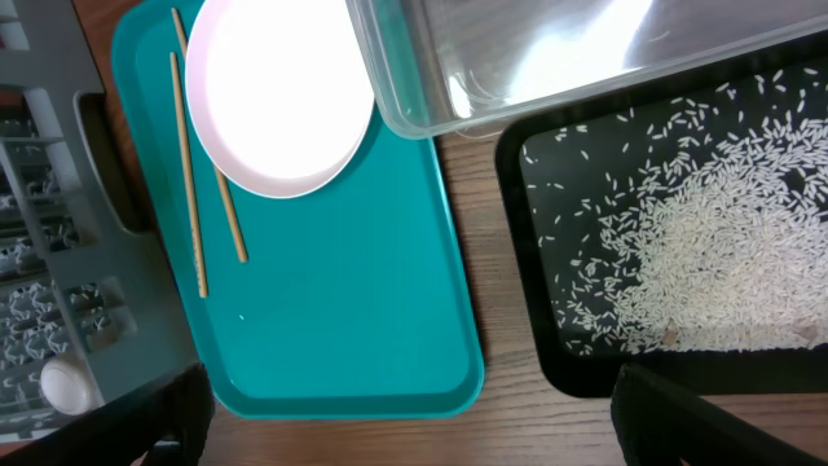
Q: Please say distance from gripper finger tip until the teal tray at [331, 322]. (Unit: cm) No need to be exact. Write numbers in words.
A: Thirty centimetres
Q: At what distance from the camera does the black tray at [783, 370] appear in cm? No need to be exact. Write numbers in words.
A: Twenty-five centimetres
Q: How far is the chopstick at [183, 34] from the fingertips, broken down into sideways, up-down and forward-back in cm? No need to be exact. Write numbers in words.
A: Twenty-one centimetres left, then eight centimetres up, then thirty-five centimetres forward
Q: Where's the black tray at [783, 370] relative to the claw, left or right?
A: Right
